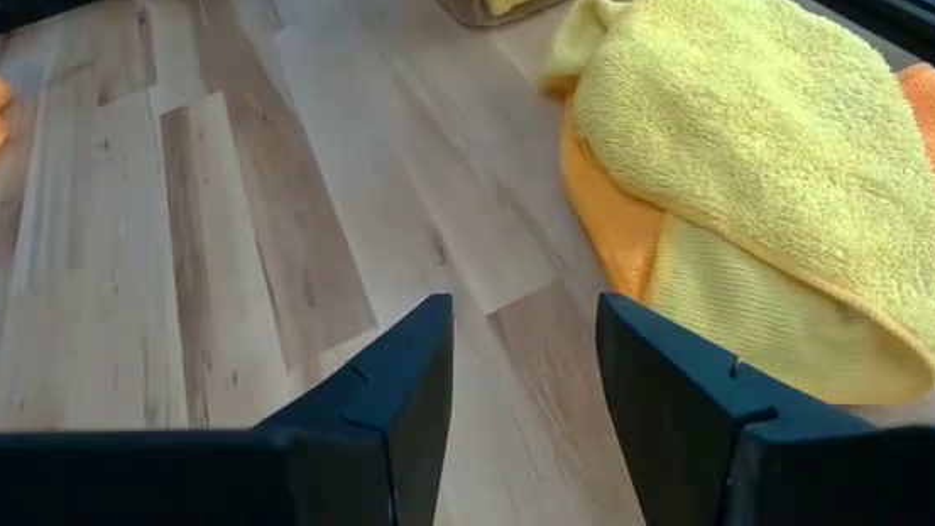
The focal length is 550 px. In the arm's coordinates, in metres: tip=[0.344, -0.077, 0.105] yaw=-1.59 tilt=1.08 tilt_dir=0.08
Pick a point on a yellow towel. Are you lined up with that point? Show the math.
Yellow towel: pixel (743, 119)
Going straight down, the gripper lands at: (561, 485)
Error right in the image ≈ 0.089 m
Error up in the image ≈ 0.124 m
Image right, in the arm's axes = (cos(yaw), sin(yaw)) = (cos(-1.59), sin(-1.59)) = (-0.019, -1.000)
Image up, in the arm's axes = (-sin(yaw), cos(yaw)) = (1.000, -0.019)
Move = error right × image right + error up × image up = 0.089 × (-0.019, -1.000) + 0.124 × (1.000, -0.019) = (0.122, -0.091) m
Goal = tip + move = (0.344, -0.077) + (0.122, -0.091) = (0.466, -0.168) m
Distance to move = √(0.122² + (-0.091)²) = 0.152 m
Lined up (within 0.02 m)? 0.152 ≥ 0.02, so no
